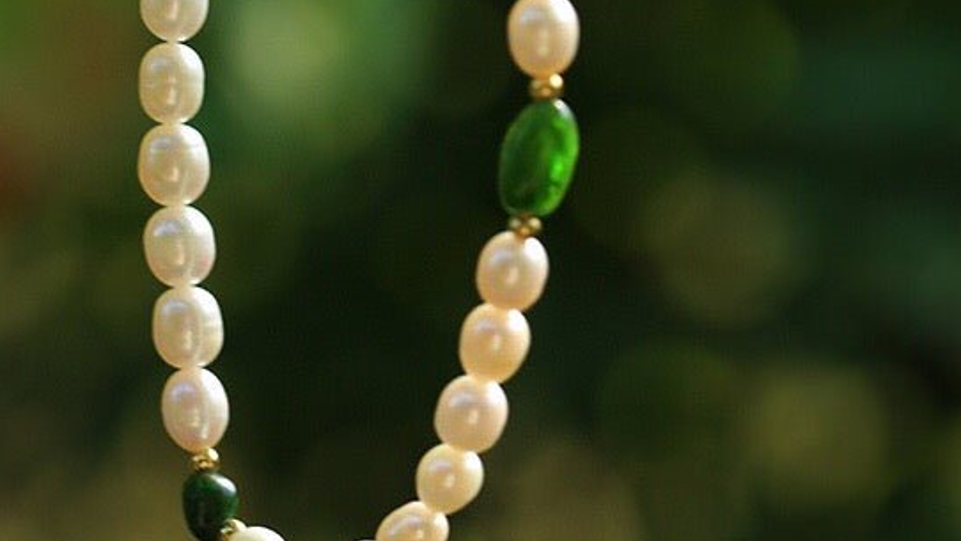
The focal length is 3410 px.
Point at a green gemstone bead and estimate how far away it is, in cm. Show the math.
Location: (538, 158)
Edges: (523, 215), (555, 98)
Size in pixels = sqrt((555 - 523)**2 + (215 - 98)**2) = 121 px
Physical size ~ 1.1 cm
Depth = focal length * physical size / size in pixels = 3410 * 1.1 / 121 = 31.0 cm
